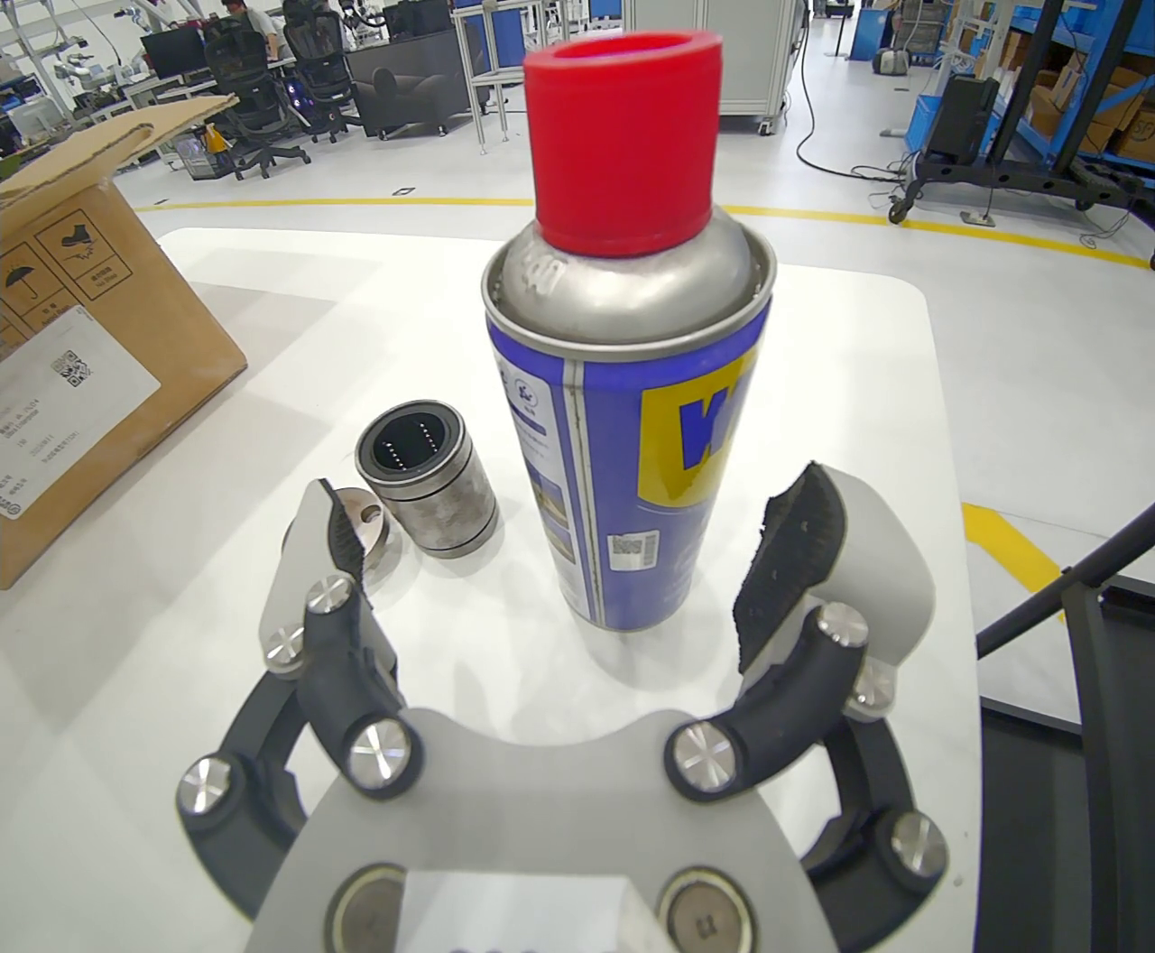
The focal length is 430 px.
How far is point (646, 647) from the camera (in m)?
0.190
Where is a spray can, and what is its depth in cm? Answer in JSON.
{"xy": [632, 396], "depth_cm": 8.2}
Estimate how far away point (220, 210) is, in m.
2.938
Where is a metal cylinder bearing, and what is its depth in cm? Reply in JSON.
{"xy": [427, 485], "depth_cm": 18.3}
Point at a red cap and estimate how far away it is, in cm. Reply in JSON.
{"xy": [621, 143], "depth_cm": 6.5}
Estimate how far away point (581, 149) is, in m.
0.067
